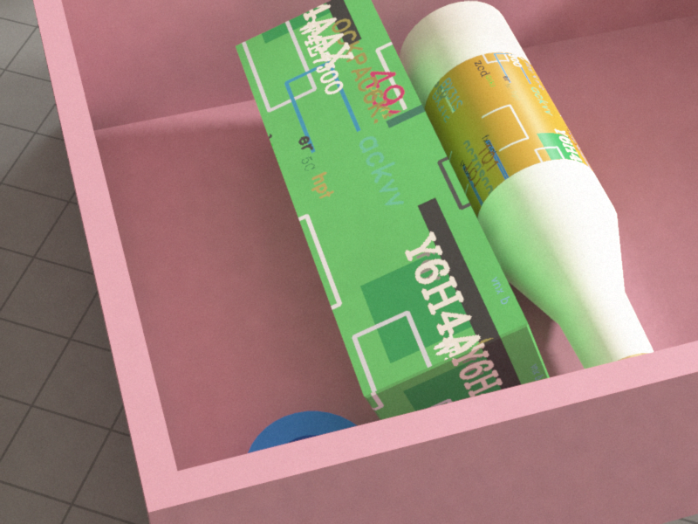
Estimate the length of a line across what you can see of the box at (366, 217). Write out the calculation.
Actual size: about 6.7 cm
Edge pixels: (307, 242), (458, 181)
Size in pixels = sqrt((458 - 307)^2 + (242 - 181)^2) = 163 px
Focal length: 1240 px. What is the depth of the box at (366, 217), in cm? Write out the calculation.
Depth = focal length * actual size / size in pixels = 1240 * 6.7 / 163 = 51.0 cm
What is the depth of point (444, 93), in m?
0.60
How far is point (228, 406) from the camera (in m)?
0.54
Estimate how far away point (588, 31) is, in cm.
70.2
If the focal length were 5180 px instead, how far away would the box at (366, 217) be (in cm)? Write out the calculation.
Depth = focal length * actual size / size in pixels = 5180 * 6.7 / 163 = 212.9 cm
